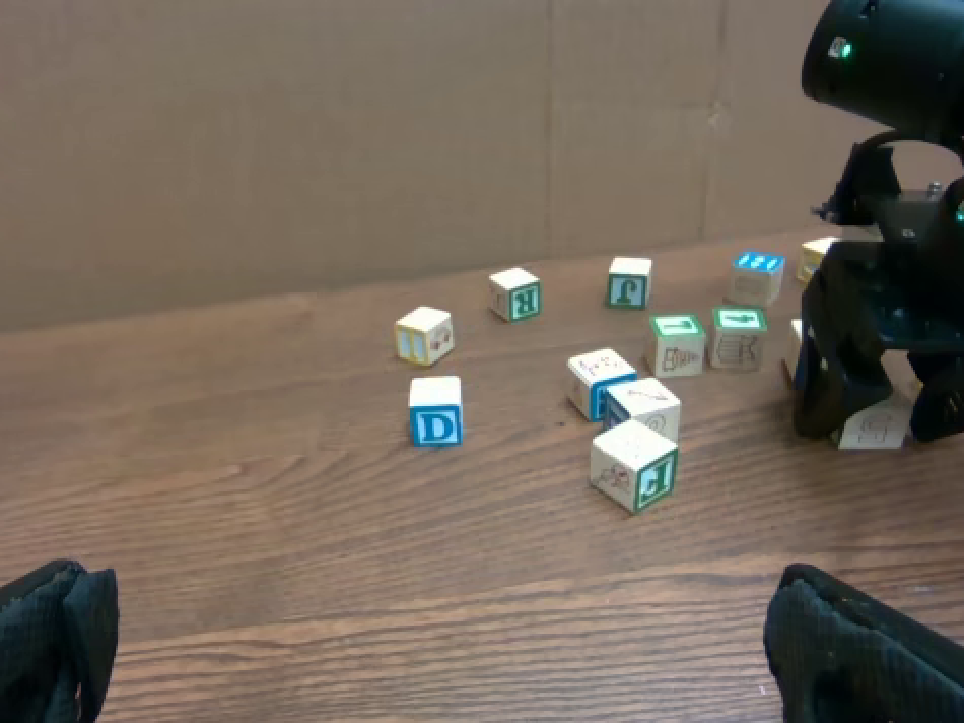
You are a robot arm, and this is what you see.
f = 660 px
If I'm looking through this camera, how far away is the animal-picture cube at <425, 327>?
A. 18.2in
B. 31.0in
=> A
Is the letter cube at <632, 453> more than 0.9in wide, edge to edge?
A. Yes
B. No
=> A
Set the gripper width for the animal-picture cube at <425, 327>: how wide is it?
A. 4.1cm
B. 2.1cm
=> A
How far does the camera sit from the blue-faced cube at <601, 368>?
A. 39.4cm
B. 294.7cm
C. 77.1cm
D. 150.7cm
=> A
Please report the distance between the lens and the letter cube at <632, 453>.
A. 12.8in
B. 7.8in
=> A
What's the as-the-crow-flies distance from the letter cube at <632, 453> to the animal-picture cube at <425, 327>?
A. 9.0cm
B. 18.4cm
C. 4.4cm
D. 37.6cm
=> B
